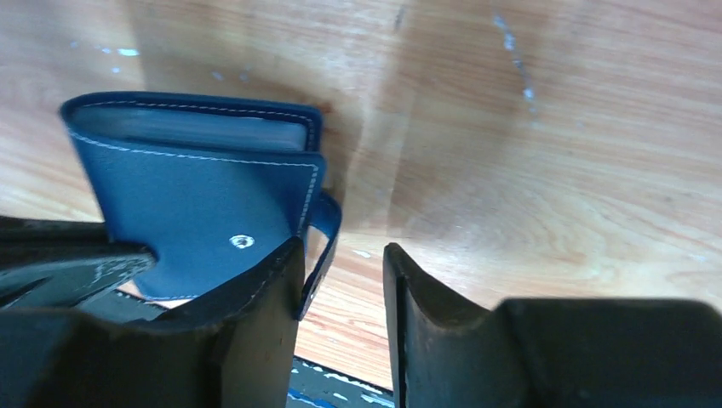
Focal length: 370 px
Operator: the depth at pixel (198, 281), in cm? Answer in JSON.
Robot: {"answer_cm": 16.6}
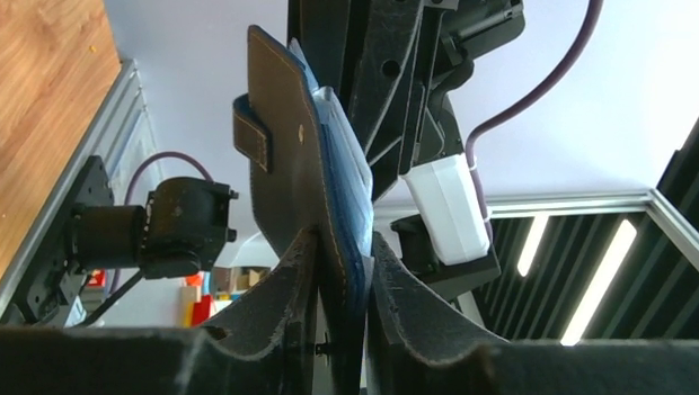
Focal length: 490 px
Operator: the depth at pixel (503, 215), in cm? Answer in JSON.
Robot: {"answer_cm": 91.7}
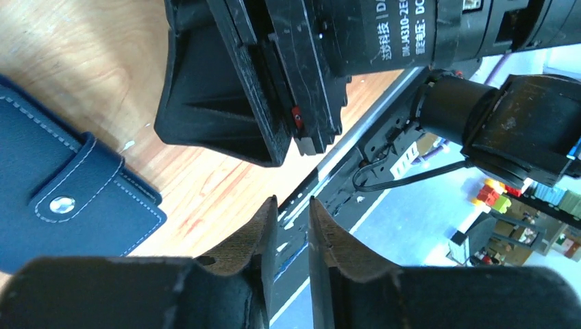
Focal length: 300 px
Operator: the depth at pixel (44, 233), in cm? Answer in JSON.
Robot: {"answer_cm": 14.8}
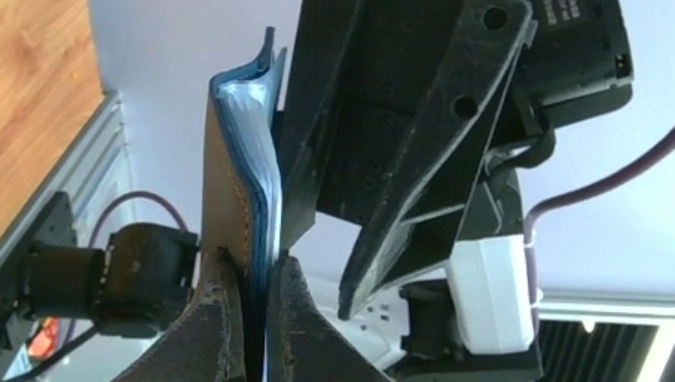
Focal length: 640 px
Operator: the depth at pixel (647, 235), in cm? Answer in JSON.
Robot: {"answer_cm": 88.1}
